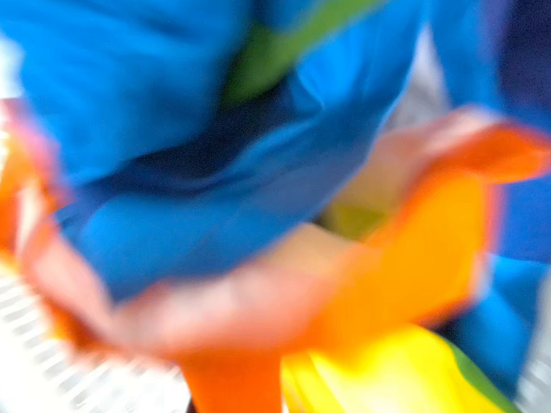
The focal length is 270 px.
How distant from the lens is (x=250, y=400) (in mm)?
68

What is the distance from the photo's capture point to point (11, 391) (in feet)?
0.841

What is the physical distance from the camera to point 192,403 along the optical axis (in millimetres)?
73

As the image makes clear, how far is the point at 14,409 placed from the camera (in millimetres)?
256
